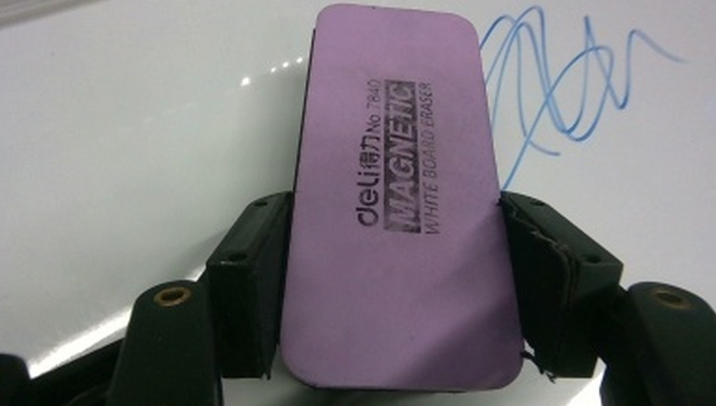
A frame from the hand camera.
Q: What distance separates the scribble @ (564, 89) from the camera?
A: 6.7 in.
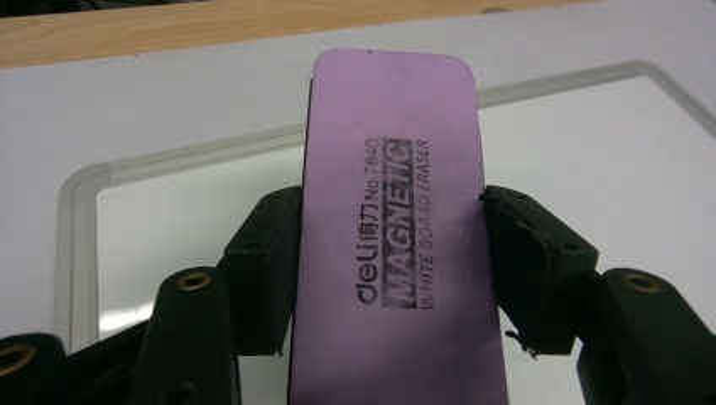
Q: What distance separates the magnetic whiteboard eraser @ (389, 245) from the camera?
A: 3.4 in.
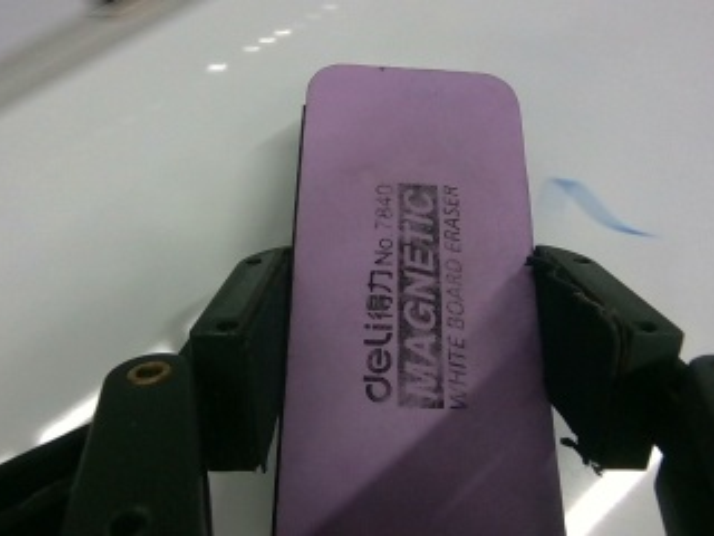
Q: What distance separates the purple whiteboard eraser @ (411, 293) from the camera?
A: 3.5 in.
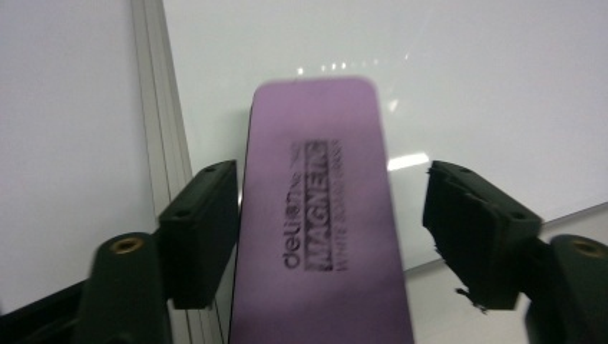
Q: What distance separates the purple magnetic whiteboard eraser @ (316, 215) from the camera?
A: 4.4 in.
